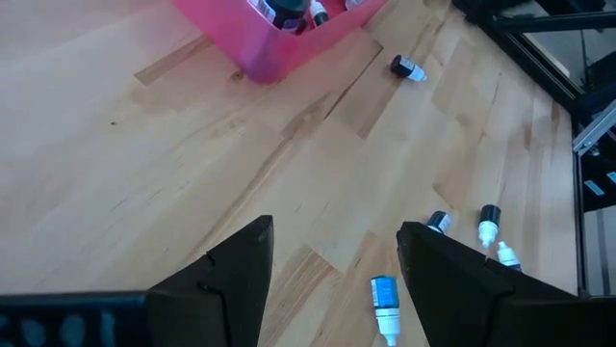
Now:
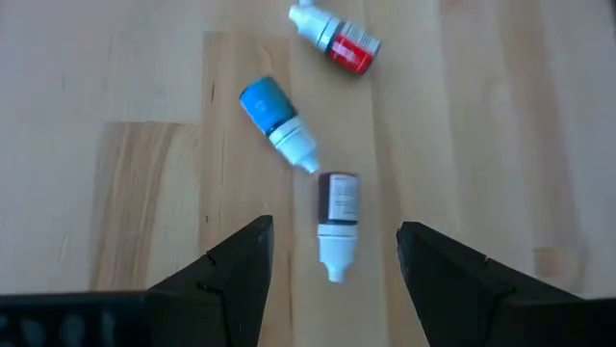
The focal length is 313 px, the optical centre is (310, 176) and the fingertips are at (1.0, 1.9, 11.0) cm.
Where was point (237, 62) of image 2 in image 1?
[375, 255]
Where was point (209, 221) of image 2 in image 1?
[322, 334]
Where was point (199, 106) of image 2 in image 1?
[347, 266]
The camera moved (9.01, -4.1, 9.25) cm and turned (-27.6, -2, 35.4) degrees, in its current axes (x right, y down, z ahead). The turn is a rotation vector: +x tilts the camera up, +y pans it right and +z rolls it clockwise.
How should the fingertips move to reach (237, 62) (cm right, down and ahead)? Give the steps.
Same point in image 1: (375, 255)
Lens distortion: small
With the camera's turn undone = (375, 255) rotated by (27.6, 2, -35.4) degrees = (376, 52)
Parallax in x = 376 - 237 = 139 px
Pixels from centre = 376 - 310 = 66 px
Depth = (focal length * move right - pixels from centre * move ahead) / parallax = (313 * 9.01 - 66 * 9.25) / 139 = (2820.13 - 610.5) / 139 = 2209.63 / 139 = 15.9 cm
Right of the camera = (x - centre x) * depth / focal length = (237 - 310) * 15.9 / 313 = -3.7 cm
Down from the camera = (y - centre y) * depth / focal length = (62 - 176) * 15.9 / 313 = -5.8 cm
Offset = (right, down, depth) - fingertips = (-3.7, -5.8, 15.9) - (1.0, 1.9, 11.0) = (-4.7, -7.7, 4.9) cm
Would closing now pinch that exact spot? no
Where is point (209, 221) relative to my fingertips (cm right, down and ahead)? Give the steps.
Same point in image 1: (322, 334)
Lens distortion: small
With the camera's turn undone = (322, 334) rotated by (27.6, 2, -35.4) degrees = (369, 145)
Parallax in x = 369 - 209 = 160 px
Pixels from centre = 369 - 310 = 59 px
Depth = (focal length * move right - pixels from centre * move ahead) / parallax = (313 * 9.01 - 59 * 9.25) / 160 = (2820.13 - 545.75) / 160 = 2274.38 / 160 = 14.2 cm
Right of the camera = (x - centre x) * depth / focal length = (209 - 310) * 14.2 / 313 = -4.6 cm
Down from the camera = (y - centre y) * depth / focal length = (221 - 176) * 14.2 / 313 = 2.0 cm
Offset = (right, down, depth) - fingertips = (-4.6, 2.0, 14.2) - (1.0, 1.9, 11.0) = (-5.6, 0.1, 3.2) cm
Would closing now pinch that exact spot? no
